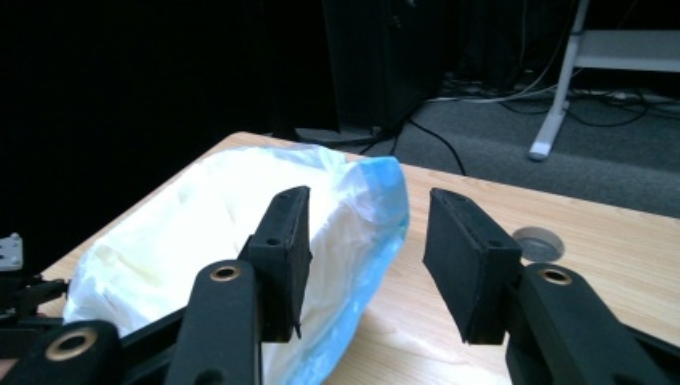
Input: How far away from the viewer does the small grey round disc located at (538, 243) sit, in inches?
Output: 14.2
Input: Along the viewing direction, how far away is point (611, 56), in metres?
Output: 1.394
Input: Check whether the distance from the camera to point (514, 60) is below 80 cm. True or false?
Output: False.
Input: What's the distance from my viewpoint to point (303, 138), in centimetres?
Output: 180.2
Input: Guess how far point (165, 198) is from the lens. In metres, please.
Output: 0.297
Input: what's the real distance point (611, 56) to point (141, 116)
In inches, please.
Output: 69.5
